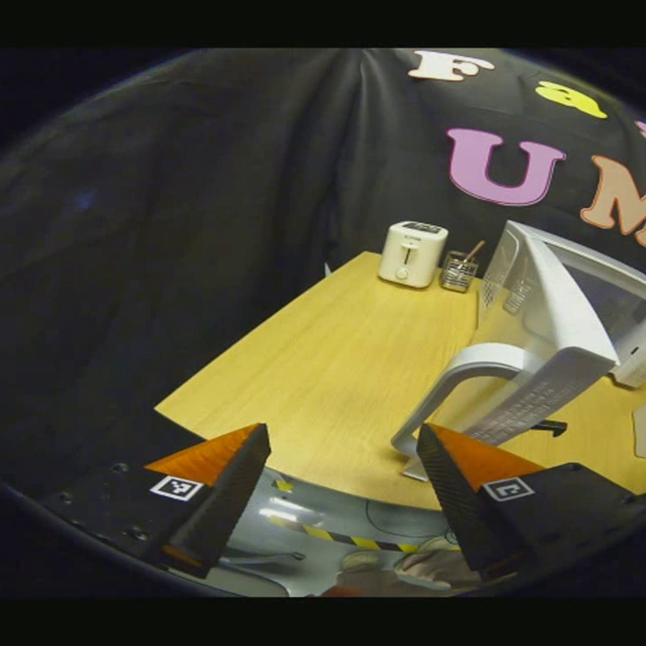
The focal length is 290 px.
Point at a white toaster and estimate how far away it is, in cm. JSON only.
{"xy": [412, 254], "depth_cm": 62.6}
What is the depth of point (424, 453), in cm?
13.4
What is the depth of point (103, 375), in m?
0.374
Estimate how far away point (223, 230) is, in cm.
53.0
